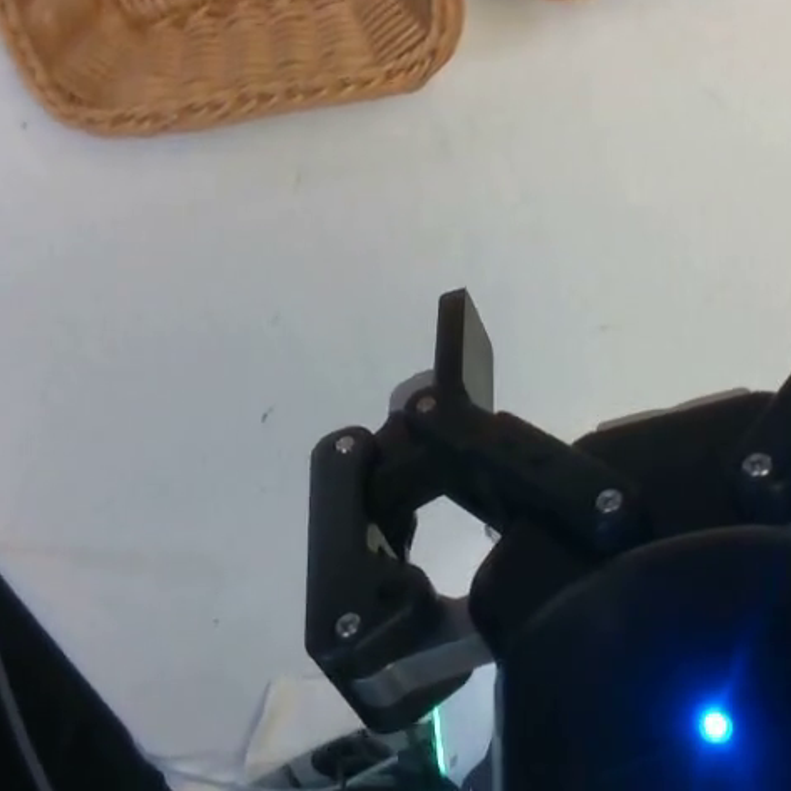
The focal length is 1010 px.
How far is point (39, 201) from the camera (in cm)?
54.7
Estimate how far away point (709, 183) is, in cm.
58.6
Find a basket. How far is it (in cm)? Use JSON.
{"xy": [236, 45], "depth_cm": 48.0}
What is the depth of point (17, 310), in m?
0.587
